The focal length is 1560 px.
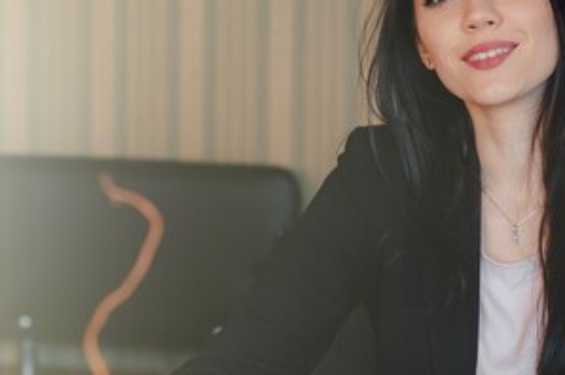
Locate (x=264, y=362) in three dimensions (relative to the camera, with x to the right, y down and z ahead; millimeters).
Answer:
(-25, 242, 2145)

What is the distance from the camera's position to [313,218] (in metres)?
2.29

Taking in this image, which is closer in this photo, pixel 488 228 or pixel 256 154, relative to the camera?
pixel 488 228

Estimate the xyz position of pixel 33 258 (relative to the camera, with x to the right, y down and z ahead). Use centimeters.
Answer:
(-63, 18, 396)

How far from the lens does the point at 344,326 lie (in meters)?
2.25

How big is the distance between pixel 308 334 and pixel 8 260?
1901mm

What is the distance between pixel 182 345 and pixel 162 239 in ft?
0.90

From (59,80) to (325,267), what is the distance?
7.07 feet

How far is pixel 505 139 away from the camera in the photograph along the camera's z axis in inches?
91.0

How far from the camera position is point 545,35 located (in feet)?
7.24

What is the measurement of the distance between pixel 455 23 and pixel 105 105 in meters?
2.15

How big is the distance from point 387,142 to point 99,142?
1.99m

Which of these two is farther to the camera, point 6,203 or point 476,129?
point 6,203

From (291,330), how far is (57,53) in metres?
2.23

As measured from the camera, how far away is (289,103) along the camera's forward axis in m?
4.15

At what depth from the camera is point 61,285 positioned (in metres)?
3.96

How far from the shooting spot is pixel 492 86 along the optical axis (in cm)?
220

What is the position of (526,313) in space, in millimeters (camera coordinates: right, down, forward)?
(346, 179, 2201)

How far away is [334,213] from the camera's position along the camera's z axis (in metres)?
2.28

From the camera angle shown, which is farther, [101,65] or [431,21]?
[101,65]

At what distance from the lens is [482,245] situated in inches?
88.6
